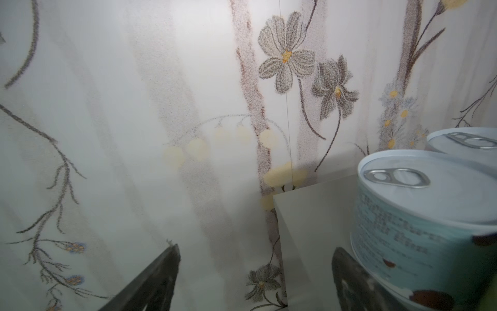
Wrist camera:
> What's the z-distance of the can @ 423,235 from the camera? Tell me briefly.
Measured from the camera, the can @ 423,235 is 85 mm away.
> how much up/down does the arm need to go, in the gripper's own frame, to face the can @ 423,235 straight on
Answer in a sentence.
Aligning the fingers with the can @ 423,235, as seen in the wrist camera, takes a vertical move of 16 mm up.
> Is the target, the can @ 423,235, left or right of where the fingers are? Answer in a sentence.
Relative to the gripper, the can @ 423,235 is on the right.
